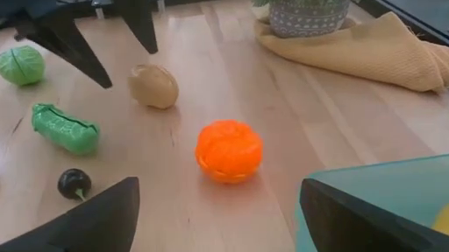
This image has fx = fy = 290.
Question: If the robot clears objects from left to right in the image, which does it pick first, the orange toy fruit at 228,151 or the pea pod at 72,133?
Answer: the pea pod

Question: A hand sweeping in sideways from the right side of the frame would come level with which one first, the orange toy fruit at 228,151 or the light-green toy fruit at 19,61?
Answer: the orange toy fruit

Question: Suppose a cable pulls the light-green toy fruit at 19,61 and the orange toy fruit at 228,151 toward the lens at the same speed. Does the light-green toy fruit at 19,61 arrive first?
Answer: no

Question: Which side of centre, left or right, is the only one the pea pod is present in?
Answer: left

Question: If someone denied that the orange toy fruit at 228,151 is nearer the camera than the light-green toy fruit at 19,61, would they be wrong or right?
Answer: wrong

